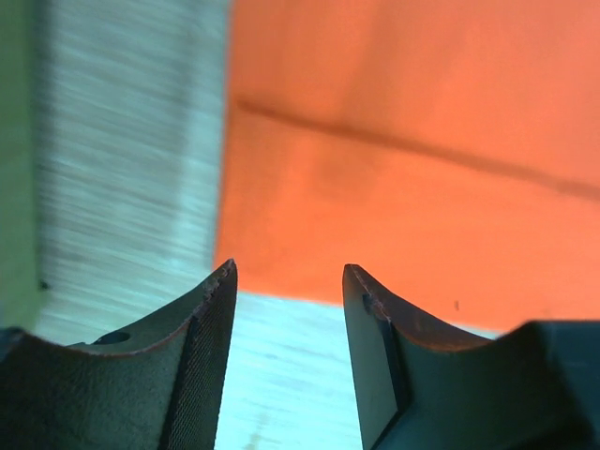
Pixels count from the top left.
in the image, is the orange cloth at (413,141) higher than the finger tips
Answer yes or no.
yes
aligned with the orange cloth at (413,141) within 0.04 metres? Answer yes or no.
no
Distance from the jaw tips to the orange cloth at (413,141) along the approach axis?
9.2 centimetres
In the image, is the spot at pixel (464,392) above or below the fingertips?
below
